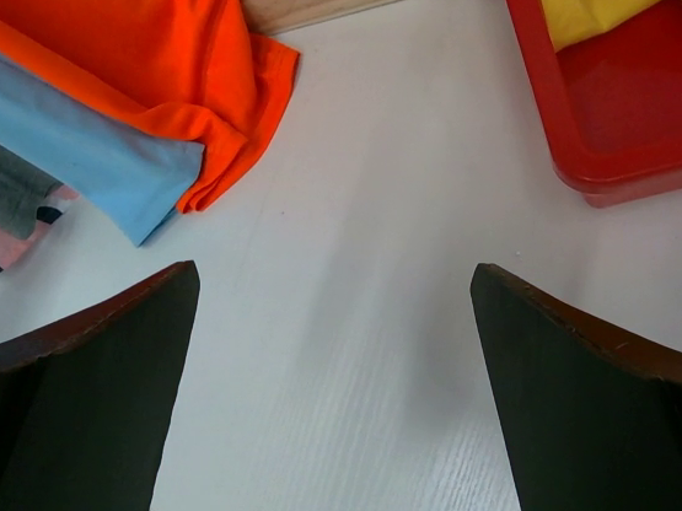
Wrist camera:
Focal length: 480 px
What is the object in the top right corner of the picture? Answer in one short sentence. It is a red open container with something yellow inside.
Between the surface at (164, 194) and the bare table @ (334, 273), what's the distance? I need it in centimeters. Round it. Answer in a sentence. The real-world distance between the surface at (164, 194) and the bare table @ (334, 273) is approximately 16 cm.
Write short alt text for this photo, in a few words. Gripper above a white surface with colorful cloths
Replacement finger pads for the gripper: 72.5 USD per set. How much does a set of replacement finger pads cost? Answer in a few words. 72.5 USD per set
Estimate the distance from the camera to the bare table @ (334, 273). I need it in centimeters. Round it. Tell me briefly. The bare table @ (334, 273) sits 33 cm from the camera.
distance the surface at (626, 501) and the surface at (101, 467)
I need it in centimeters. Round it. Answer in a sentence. The Euclidean distance from the surface at (626, 501) to the surface at (101, 467) measures 10 cm.
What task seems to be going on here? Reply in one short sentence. The gripper seems to be picking up cloths, perhaps to put them in the red bin.
